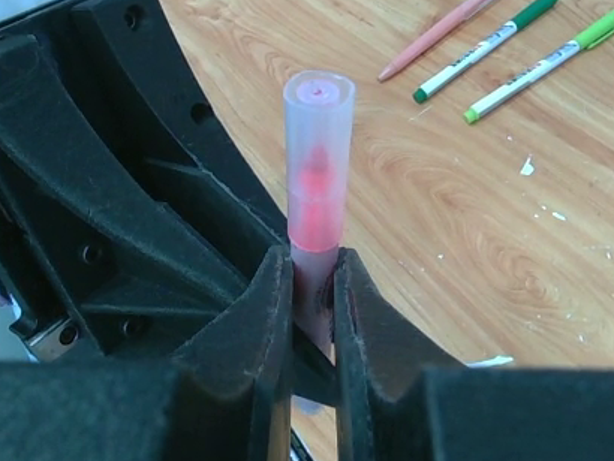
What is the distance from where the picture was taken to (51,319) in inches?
7.14

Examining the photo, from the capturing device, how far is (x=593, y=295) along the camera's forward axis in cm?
33.6

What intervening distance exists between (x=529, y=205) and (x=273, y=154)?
0.660 feet

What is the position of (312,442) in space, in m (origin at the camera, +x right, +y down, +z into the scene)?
(0.003, 0.123, 0.351)

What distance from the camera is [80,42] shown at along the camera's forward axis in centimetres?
15.6

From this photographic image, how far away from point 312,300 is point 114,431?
4.27 inches

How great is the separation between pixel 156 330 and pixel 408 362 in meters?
0.117

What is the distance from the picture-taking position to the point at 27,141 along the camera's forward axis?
0.446 ft

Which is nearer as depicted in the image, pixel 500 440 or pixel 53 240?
pixel 500 440

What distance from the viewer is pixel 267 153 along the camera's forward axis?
0.472m

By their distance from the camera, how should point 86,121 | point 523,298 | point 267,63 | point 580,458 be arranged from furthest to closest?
point 267,63
point 523,298
point 86,121
point 580,458

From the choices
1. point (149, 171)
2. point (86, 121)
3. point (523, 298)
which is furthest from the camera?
point (523, 298)

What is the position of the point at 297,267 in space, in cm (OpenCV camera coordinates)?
(-0.2, 0.8, 13.5)

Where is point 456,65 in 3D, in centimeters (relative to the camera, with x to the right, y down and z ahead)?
(11.5, -12.8, 43.9)

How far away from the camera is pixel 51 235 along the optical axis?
15.6 cm

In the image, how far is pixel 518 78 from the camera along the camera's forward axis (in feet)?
1.358

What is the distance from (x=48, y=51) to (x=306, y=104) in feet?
0.287

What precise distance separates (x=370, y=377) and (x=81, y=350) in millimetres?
137

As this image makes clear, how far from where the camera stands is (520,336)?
0.339 metres

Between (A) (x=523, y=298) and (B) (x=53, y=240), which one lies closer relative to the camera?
(B) (x=53, y=240)

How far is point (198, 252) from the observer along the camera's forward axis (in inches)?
5.87

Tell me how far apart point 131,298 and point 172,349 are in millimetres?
22

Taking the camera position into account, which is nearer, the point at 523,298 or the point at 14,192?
the point at 14,192
